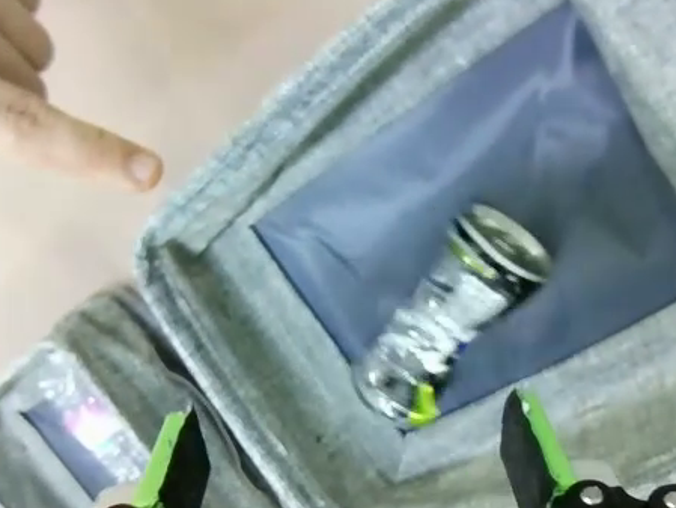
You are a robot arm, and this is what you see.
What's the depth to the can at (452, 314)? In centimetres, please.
24.6
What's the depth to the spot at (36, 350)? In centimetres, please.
31.9
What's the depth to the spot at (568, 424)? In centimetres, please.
27.4
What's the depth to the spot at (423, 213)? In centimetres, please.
27.8
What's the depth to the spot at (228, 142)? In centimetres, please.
22.8
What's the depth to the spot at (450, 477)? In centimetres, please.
29.8
